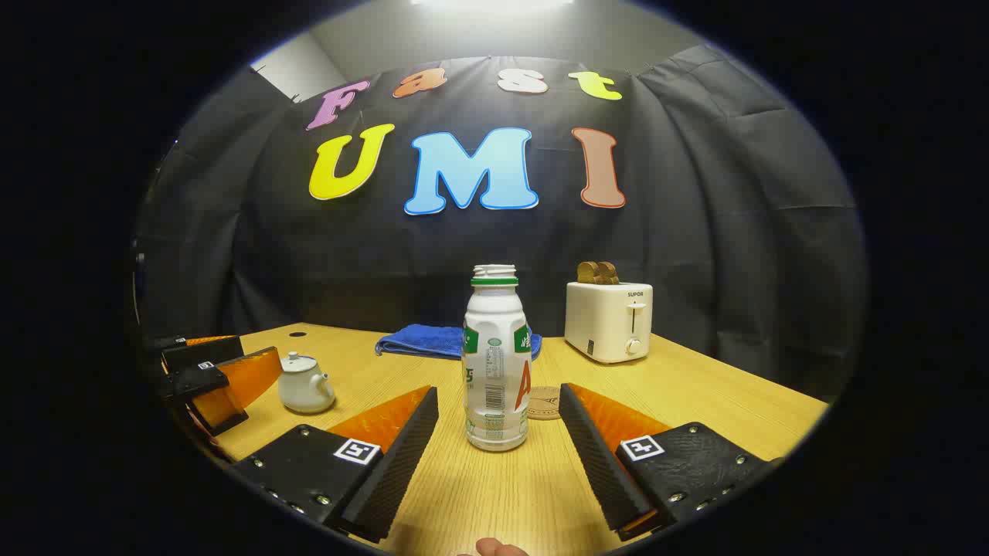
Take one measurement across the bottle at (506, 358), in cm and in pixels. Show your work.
Real size ≈ 5.5 cm
Edges: (461, 358), (532, 358)
Apparent size = 532 − 461 = 71 px
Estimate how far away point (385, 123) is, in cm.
58.3
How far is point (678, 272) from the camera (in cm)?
57.0
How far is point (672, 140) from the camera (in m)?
0.535
